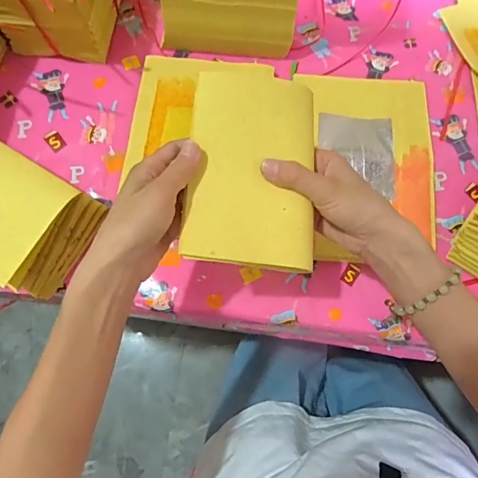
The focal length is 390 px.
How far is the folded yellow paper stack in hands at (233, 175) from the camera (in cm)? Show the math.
Opposite edges: (247, 74), (245, 264)
Physical span ≈ 16.0 cm
Span in pixels = √((247 - 245)² + (264 - 74)²) = 190 px
Depth = focal length · physical span / span in pixels = 390 · 16.0 / 190 = 32.8 cm
